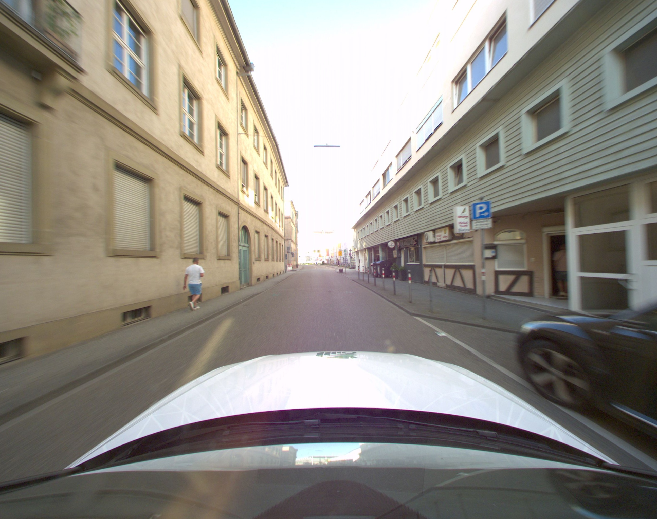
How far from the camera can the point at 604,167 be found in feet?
16.1

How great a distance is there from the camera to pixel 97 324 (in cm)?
518

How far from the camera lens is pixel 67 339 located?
4.58 meters

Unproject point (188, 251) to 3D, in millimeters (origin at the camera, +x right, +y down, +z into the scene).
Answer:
(-5353, -250, 9101)

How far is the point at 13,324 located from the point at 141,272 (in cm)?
275

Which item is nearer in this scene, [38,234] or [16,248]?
[16,248]

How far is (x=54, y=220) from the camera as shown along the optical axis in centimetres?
438

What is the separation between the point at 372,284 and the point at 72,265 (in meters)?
13.3

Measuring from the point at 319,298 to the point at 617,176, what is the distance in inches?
342

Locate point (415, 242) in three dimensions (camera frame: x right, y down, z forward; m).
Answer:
(5.00, -0.96, 15.01)

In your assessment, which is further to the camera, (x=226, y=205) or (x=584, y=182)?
(x=226, y=205)

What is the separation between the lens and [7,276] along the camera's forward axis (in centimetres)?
375

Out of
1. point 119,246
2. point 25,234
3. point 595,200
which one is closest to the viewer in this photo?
point 25,234

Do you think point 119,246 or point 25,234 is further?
point 119,246

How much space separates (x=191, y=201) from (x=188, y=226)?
1.01 meters

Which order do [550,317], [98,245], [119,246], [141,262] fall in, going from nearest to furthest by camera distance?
[550,317] < [98,245] < [119,246] < [141,262]

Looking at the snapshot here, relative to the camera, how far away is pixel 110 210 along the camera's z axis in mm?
5543

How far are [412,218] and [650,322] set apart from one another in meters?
13.2

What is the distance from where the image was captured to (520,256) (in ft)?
28.2

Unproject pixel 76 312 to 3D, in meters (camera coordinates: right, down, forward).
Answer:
(-4.97, 1.03, 4.76)

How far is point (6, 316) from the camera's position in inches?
147

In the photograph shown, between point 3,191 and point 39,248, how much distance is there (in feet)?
3.05

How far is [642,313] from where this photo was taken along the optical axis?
2.07 meters
